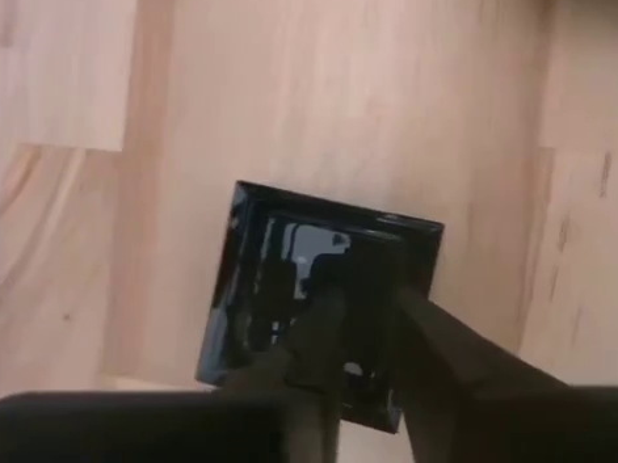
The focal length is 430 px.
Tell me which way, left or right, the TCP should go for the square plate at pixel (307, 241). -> Left.
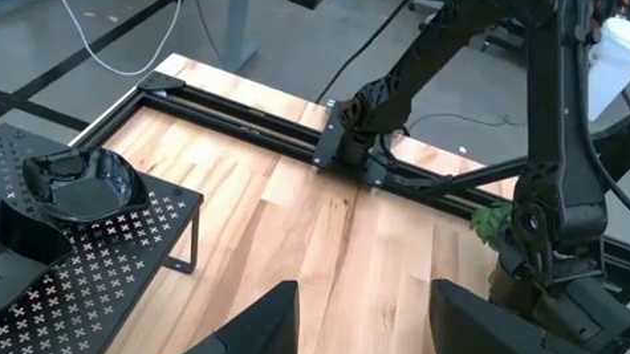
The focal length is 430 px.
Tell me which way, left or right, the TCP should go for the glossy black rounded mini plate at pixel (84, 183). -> Left.
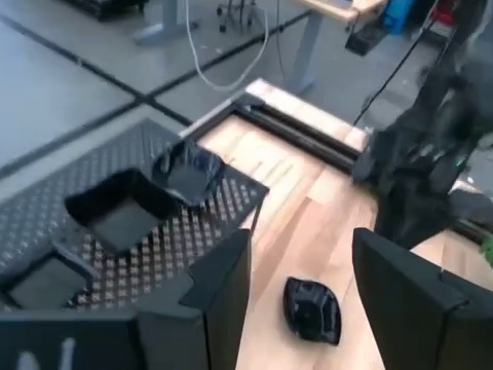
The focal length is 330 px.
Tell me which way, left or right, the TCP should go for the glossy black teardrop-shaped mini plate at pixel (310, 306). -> Right.
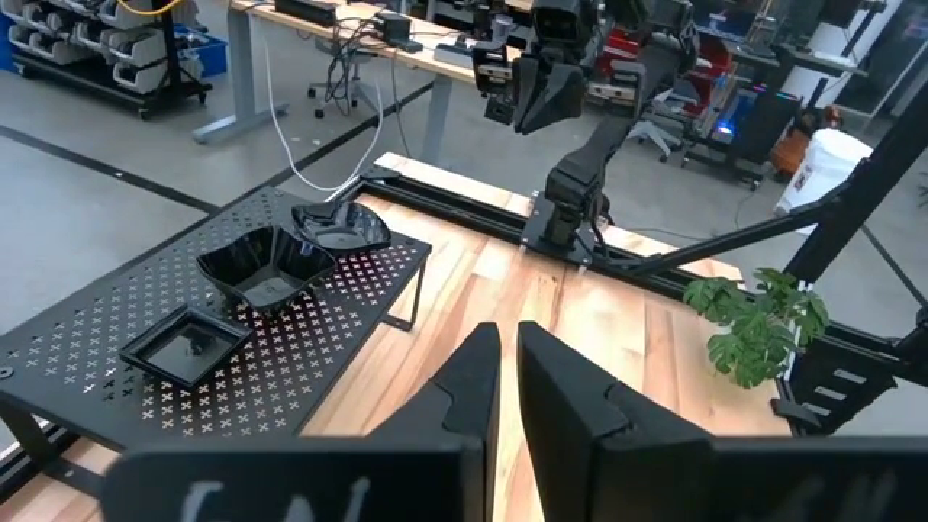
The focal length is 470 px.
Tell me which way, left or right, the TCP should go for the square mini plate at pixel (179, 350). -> Left.
